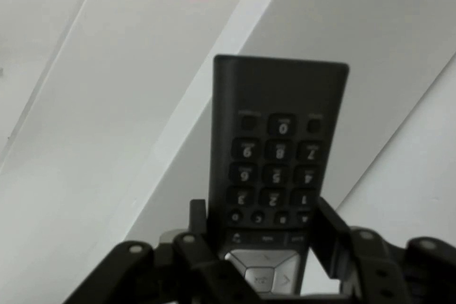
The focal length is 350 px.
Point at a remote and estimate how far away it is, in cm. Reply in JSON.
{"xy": [278, 95], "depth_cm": 12.4}
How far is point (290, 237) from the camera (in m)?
0.143
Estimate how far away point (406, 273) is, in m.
0.114
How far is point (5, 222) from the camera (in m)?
0.499
